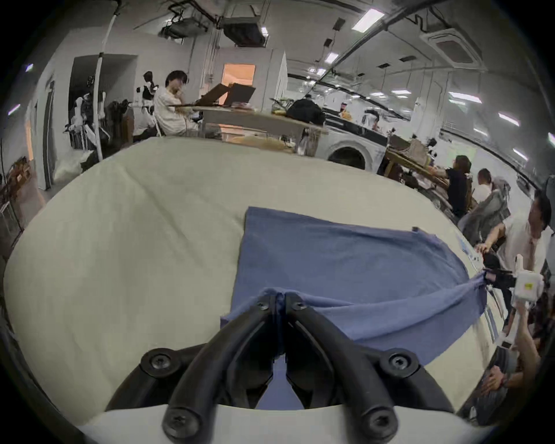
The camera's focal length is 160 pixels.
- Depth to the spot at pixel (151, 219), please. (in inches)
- Looks like 9.9in.
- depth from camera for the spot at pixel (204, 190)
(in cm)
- Somewhere near 36.1cm.
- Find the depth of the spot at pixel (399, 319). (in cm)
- I'd estimate 16.2cm.
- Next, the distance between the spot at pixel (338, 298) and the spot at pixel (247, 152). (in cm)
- Approximately 68.9cm.
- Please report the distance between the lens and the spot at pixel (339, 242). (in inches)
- 11.9in.
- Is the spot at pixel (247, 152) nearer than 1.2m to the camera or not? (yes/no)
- Yes
